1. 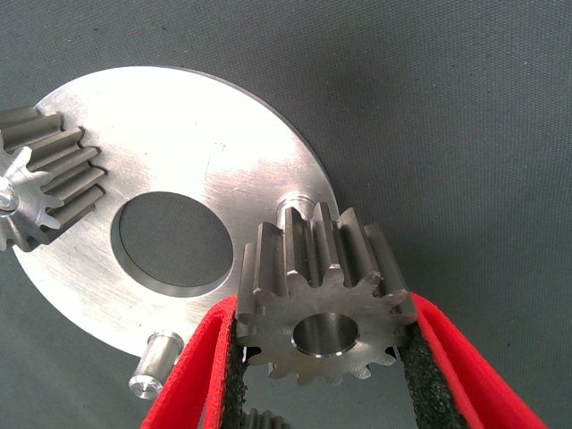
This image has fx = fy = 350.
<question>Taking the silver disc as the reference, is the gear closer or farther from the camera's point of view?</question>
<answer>closer</answer>
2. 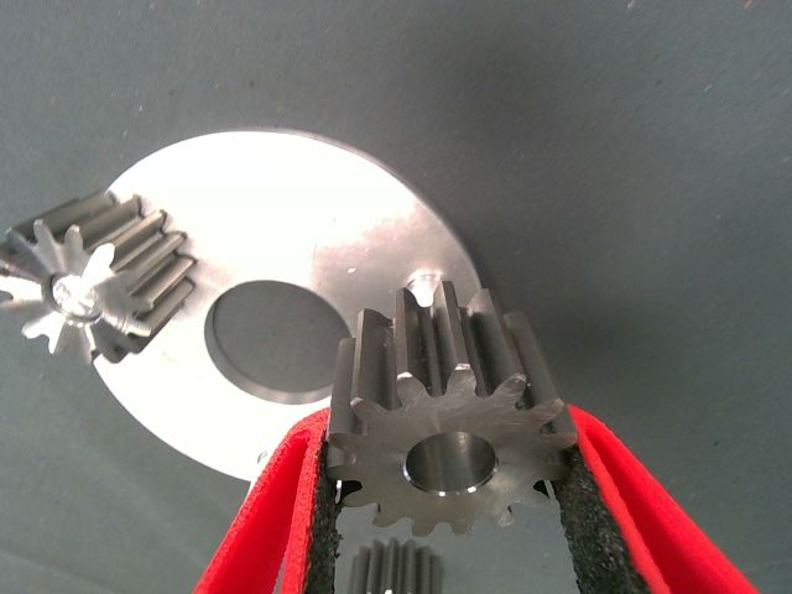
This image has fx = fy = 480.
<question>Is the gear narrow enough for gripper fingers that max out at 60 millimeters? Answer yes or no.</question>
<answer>yes</answer>
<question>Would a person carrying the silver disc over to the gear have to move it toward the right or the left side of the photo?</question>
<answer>right</answer>
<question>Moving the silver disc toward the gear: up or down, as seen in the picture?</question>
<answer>down</answer>
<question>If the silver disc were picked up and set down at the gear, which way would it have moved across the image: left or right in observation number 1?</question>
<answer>right</answer>
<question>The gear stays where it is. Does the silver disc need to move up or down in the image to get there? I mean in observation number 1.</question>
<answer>down</answer>
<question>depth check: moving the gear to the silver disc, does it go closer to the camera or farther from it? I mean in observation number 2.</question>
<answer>farther</answer>
